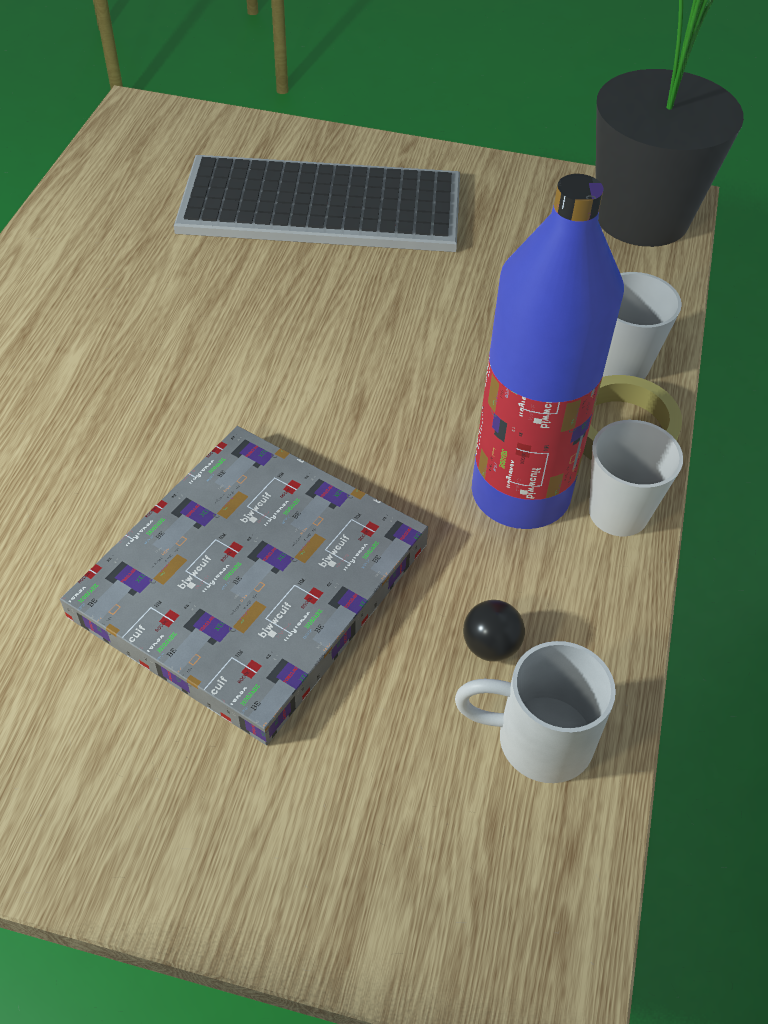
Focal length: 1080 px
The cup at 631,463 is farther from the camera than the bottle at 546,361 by 15.5 cm.
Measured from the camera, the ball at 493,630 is 80.9 cm away.
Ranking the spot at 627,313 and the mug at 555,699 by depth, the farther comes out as the spot at 627,313.
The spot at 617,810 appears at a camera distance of 76.9 cm.
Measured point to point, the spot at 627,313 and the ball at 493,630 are 39.1 cm apart.
